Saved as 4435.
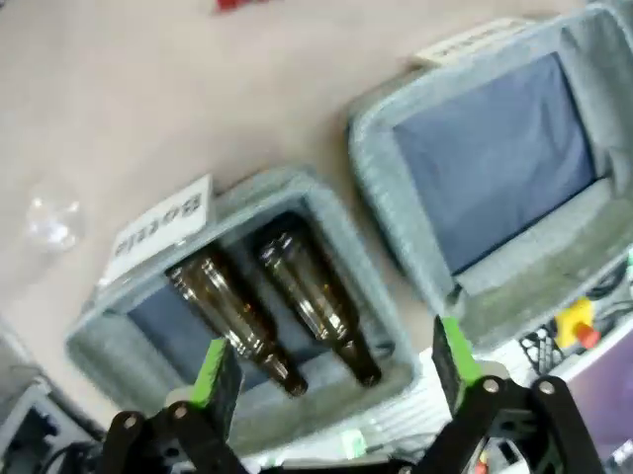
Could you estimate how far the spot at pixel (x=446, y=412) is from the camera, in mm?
628 mm
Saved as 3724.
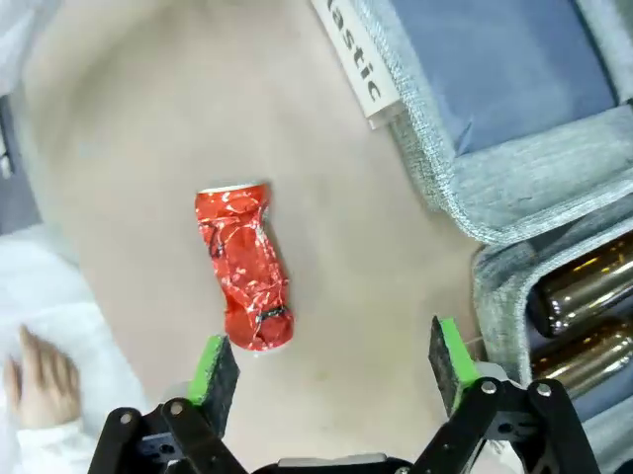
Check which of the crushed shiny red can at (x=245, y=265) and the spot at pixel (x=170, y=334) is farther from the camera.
The spot at pixel (x=170, y=334)
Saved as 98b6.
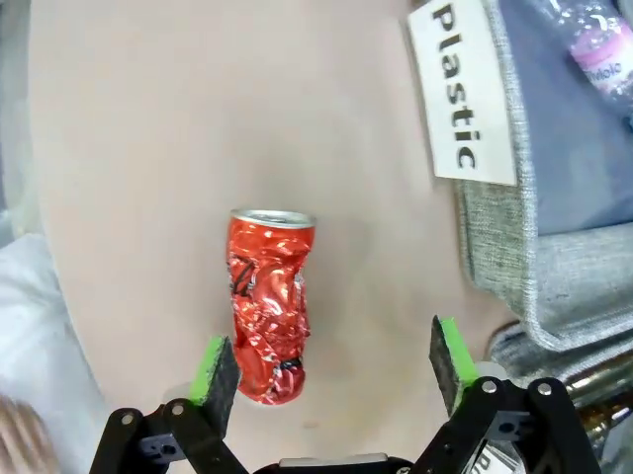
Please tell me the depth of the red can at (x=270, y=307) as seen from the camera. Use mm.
196 mm
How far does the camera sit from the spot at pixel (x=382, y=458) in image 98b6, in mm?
77 mm
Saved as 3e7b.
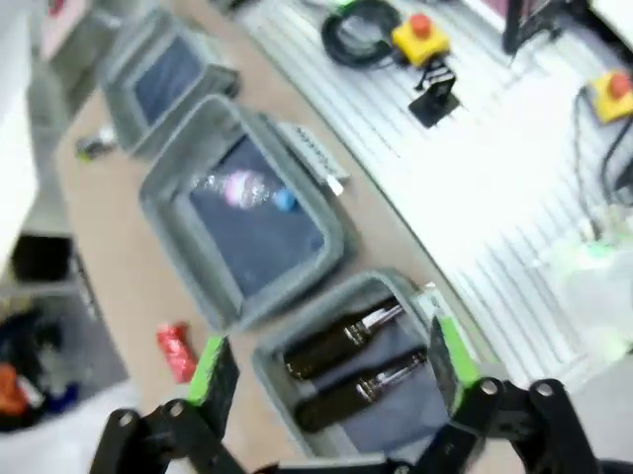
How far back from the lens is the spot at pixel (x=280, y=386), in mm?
478 mm
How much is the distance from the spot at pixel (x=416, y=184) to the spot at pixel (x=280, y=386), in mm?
397 mm
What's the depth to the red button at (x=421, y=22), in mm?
500 mm
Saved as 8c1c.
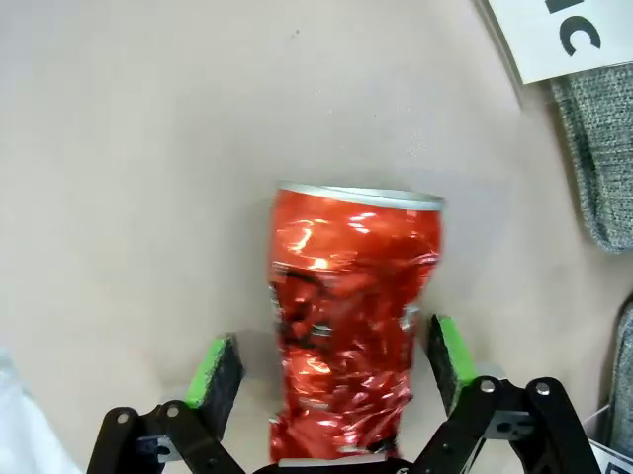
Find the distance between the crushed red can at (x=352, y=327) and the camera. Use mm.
97 mm
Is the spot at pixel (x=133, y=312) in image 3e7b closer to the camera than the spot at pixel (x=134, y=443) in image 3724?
No
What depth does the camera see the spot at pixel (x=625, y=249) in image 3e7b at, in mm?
378 mm
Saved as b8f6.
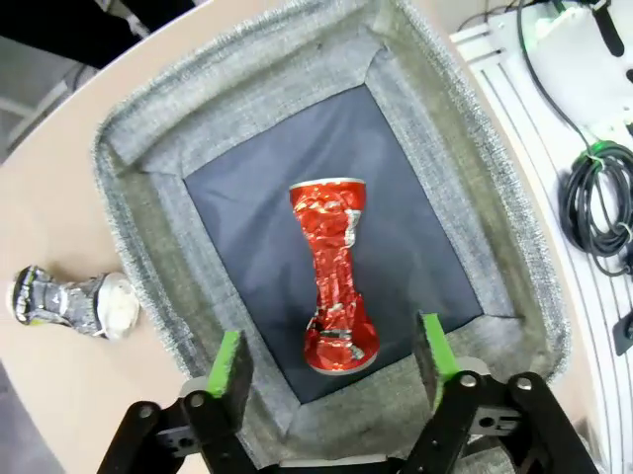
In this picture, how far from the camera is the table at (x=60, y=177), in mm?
283 mm
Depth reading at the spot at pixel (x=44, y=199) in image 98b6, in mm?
229 mm
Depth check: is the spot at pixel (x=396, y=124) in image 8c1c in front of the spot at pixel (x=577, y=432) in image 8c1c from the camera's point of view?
No
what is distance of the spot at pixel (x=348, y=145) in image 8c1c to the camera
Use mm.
128 mm
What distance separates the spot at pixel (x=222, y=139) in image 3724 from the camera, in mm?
264 mm
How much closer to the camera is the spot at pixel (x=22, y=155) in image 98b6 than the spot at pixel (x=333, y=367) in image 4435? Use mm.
153 mm
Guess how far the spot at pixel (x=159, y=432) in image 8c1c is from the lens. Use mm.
87 mm
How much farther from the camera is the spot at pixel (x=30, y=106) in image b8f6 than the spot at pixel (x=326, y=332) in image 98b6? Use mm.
810 mm
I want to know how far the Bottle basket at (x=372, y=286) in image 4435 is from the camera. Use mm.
275 mm
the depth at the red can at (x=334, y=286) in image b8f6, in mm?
219 mm
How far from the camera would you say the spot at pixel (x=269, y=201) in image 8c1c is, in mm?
132 mm
